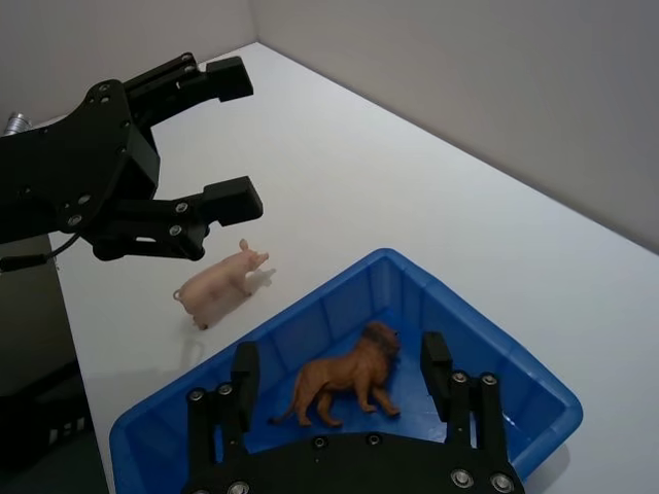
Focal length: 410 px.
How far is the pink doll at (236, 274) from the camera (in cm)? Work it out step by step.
Actual span ≈ 9.3 cm
Edge pixels: (187, 311), (265, 253)
Span in the image = sqrt((265 - 187)^2 + (311 - 253)^2) = 97 px
Distance = focal length * actual span / span in the image = 410 * 9.3 / 97 = 39.3 cm
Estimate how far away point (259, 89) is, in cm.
72.1
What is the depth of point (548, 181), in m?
0.456
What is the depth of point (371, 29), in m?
0.578
